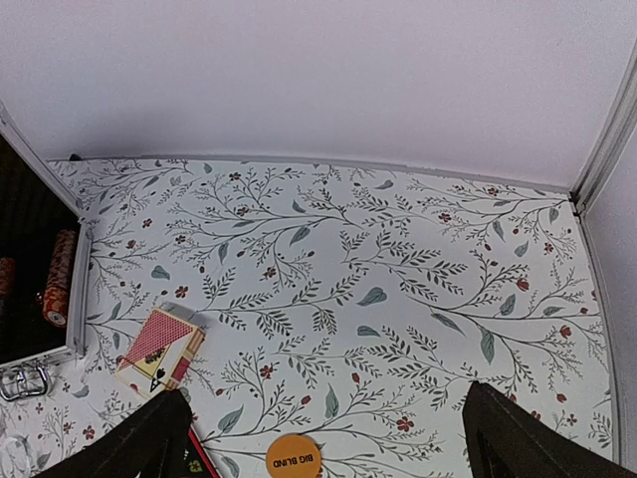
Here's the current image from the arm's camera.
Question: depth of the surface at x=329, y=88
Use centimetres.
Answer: ~41.0 cm.

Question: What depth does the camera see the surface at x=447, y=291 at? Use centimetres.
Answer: ~34.2 cm.

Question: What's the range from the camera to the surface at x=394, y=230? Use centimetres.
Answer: ~39.8 cm.

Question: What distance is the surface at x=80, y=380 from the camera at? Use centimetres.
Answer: ~30.3 cm.

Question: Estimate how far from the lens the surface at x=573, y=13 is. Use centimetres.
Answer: ~24.8 cm.

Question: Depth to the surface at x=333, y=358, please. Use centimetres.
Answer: ~31.0 cm.

